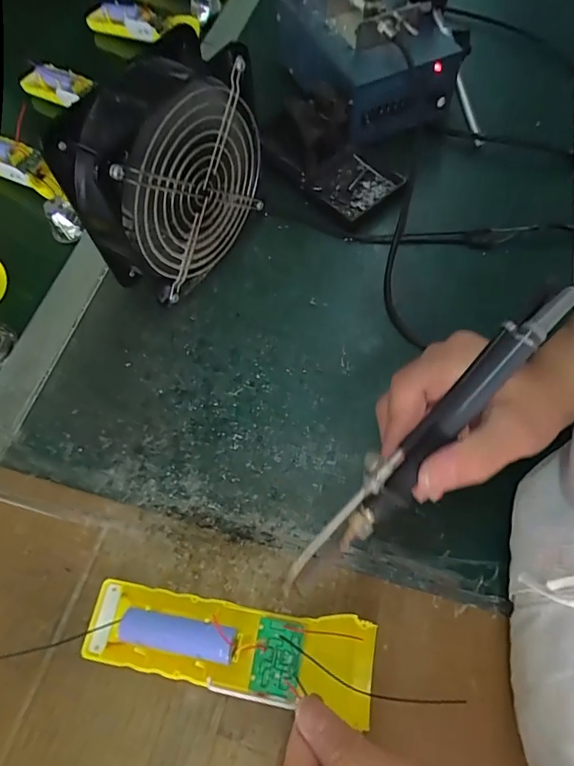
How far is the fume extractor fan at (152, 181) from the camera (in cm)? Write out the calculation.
Opposite edges: (58, 185), (247, 48)
Actual size ≈ 16.9 cm
Apparent size = √((247 − 58)² + (185 − 48)²) = 233 px
Focal length ≈ 460 px
Distance from the camera = focal length × actual size ÷ apparent size = 460 × 16.9 ÷ 233 = 33.4 cm
